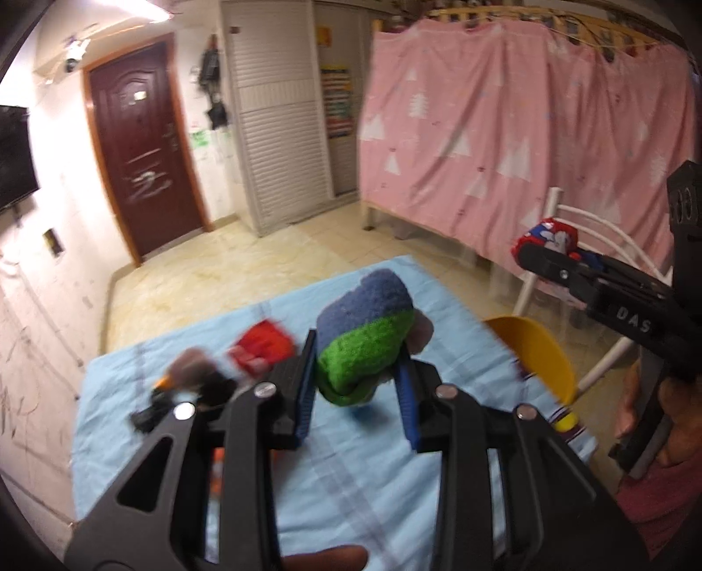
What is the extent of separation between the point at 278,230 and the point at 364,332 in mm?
2265

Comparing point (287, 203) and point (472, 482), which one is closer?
point (472, 482)

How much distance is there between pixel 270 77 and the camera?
1533mm

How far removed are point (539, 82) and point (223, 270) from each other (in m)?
2.265

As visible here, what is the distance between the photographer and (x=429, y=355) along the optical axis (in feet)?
0.927

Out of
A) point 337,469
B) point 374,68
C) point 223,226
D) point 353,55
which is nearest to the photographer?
point 337,469

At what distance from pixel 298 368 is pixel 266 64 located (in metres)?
2.208

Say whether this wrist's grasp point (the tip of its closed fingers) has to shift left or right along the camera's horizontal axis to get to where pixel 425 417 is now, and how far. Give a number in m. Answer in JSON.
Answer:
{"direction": "right", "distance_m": 0.021}

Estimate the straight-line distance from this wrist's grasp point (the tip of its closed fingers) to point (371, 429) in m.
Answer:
0.140

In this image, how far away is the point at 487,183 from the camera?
1222mm

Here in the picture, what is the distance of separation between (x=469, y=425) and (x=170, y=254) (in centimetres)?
269.0

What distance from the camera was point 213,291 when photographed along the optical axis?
163.3cm

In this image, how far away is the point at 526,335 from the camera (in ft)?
1.488

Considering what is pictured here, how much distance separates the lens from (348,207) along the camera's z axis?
249.5 cm

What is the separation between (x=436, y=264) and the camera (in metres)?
1.698

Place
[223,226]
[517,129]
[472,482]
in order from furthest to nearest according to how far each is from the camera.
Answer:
[223,226], [517,129], [472,482]

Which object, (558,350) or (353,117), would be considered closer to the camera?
(558,350)

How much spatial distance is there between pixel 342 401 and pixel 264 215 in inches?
87.03

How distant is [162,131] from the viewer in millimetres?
1657

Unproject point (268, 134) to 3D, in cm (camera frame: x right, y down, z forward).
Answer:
(-66.0, -109.7, 178.5)

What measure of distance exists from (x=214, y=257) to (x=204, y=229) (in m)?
0.620

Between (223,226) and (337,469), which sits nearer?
(337,469)

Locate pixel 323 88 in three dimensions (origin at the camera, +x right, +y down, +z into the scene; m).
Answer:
(-0.273, -1.612, 1.885)

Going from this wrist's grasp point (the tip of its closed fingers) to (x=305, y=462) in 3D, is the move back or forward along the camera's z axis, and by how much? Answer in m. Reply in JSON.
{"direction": "forward", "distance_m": 0.063}

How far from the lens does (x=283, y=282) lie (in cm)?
166.2

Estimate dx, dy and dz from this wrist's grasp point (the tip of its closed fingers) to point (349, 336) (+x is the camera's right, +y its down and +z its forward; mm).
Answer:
(-2, -13, -31)

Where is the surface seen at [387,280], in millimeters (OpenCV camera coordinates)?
(13, 1, 110)
